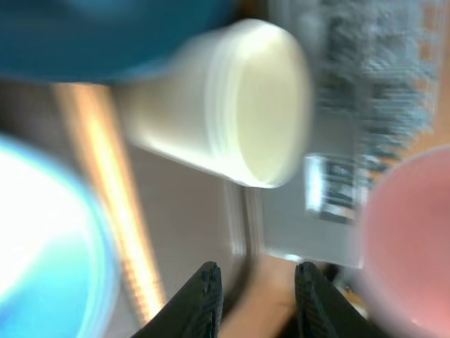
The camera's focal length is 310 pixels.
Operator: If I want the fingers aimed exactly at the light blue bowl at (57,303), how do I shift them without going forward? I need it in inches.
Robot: left: 3.4 inches / down: 1.5 inches
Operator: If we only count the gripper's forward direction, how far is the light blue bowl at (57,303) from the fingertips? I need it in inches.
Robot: 0.9 inches
